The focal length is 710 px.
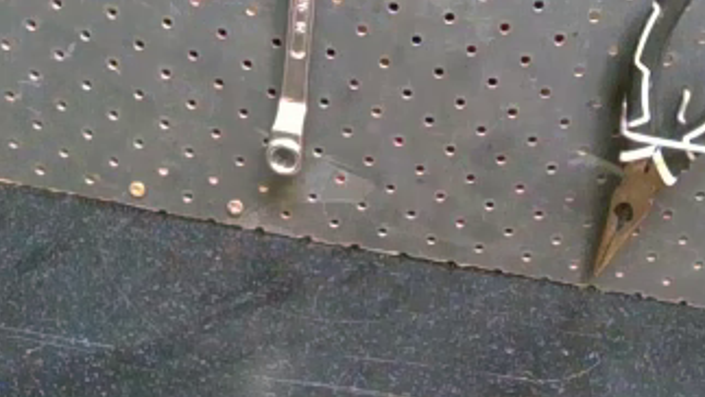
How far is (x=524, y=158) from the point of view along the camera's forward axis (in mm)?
345

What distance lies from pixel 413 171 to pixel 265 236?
0.289 feet

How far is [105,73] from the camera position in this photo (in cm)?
35.3

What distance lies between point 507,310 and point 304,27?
0.559 feet

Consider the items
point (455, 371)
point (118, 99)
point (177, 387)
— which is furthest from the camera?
point (118, 99)

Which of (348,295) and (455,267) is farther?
(455,267)

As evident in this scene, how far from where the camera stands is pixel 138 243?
365 millimetres

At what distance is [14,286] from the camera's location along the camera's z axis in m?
0.329

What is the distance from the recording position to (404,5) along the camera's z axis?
31.8cm

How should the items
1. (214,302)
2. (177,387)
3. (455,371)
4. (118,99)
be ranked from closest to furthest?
(177,387) → (455,371) → (214,302) → (118,99)

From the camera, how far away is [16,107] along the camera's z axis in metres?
0.369

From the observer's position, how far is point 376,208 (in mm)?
369

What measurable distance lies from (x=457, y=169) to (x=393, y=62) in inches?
2.49

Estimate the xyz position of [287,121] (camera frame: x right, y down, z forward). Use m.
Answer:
(-0.029, -0.036, 0.332)

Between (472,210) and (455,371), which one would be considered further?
(472,210)

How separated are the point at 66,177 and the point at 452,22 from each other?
21.6 cm

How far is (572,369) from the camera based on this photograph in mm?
323

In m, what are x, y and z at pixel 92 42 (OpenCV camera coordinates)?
(-0.122, -0.074, 0.347)

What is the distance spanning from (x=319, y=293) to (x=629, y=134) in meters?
0.163

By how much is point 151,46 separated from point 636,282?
275 millimetres

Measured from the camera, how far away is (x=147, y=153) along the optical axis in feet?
1.218

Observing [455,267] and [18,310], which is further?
[455,267]

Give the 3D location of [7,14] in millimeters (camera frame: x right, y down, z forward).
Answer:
(-161, -87, 346)
